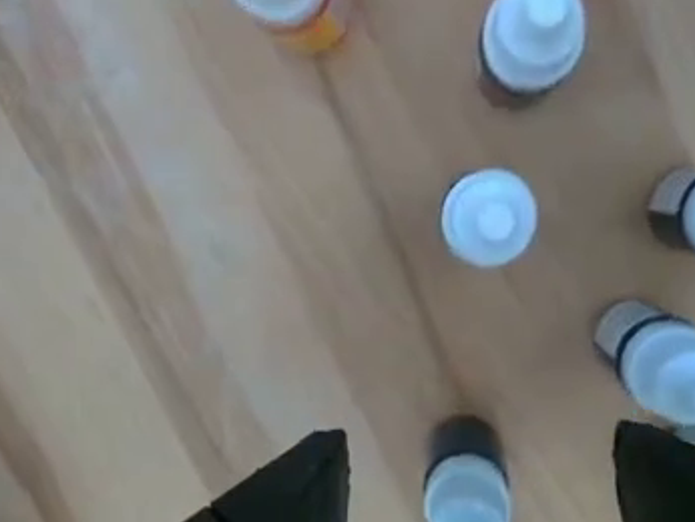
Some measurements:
Input: How far is the white cap at x=489, y=203 beyond where the jaws currently end, along the gripper axis? I need it in inches. Format: JSON
Output: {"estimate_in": 0.5}
Input: Which vertical adjustment, up or down in the camera picture, aims the jaws straight at the white cap at x=489, y=203? Format: JSON
Output: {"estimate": "up"}
